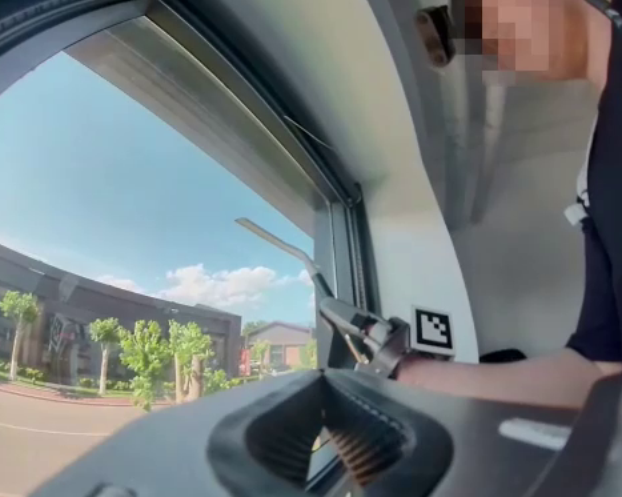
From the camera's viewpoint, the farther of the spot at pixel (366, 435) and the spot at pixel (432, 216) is the spot at pixel (432, 216).
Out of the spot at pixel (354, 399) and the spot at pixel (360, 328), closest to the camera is the spot at pixel (354, 399).
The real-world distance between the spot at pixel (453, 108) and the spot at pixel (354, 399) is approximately 986 millimetres.
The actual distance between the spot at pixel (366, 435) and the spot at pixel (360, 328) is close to 203 millimetres.
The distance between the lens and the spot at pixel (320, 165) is 555 millimetres.
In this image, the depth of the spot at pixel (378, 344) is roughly 236 millimetres.
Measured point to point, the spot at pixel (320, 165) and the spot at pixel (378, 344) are 484 millimetres apart.
